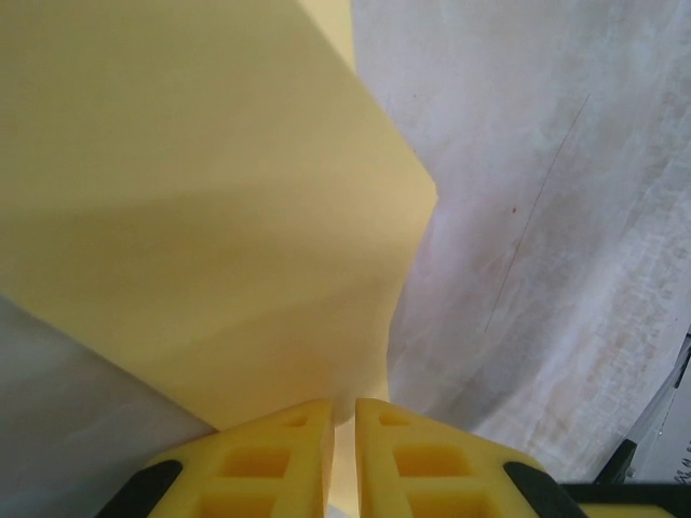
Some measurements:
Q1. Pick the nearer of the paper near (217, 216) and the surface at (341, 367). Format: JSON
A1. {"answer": "paper near (217, 216)"}

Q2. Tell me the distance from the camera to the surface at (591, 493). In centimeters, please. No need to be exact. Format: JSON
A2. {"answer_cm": 9}

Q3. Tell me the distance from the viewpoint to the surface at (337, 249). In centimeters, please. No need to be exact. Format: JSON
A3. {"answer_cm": 8}

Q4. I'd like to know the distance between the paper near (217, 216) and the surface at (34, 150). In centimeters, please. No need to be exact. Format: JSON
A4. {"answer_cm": 2}

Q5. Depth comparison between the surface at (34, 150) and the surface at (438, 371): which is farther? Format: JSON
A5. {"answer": "surface at (438, 371)"}

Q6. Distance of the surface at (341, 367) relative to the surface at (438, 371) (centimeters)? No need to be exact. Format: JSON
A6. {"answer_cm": 4}

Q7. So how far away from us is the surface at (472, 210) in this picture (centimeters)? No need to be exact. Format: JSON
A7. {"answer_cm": 11}

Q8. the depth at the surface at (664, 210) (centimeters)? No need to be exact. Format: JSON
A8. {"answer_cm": 23}

